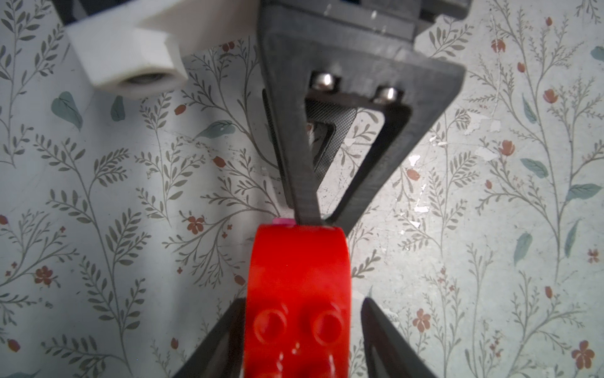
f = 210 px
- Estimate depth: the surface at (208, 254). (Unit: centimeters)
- Around 15.8 cm.
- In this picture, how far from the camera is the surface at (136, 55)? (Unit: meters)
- 0.080 m, roughly.
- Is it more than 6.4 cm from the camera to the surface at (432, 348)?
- yes
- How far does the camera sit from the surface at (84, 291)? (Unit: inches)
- The camera is 6.1 in from the surface at (84, 291).
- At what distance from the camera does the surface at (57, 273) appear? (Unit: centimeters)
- I'd say 15.5 cm.
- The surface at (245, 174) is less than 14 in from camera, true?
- yes
